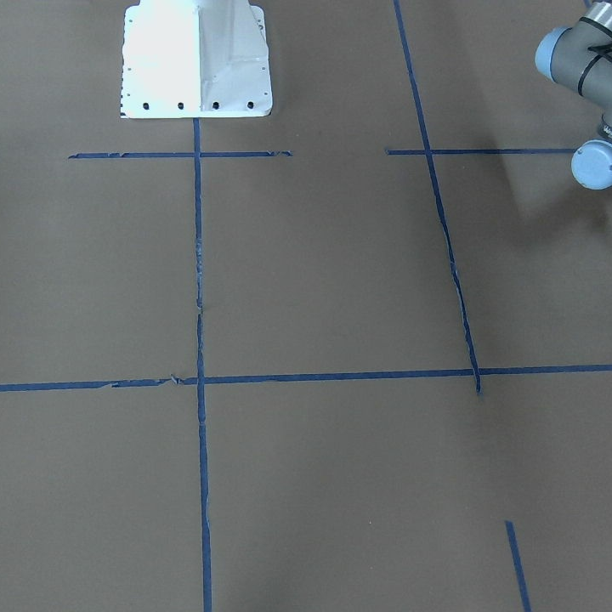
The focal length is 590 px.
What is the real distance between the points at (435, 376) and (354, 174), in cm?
37.2
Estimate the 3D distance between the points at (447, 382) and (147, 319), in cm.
44.8
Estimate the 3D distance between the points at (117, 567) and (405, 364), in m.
0.48
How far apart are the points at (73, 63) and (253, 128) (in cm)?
35.6
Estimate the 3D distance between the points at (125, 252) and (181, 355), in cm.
19.5
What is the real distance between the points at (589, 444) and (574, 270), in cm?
27.9
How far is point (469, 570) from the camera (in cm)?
74.6
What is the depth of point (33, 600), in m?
0.71
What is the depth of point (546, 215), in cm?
97.7
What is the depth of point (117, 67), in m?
1.07
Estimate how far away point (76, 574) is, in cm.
72.9
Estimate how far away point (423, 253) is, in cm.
93.9
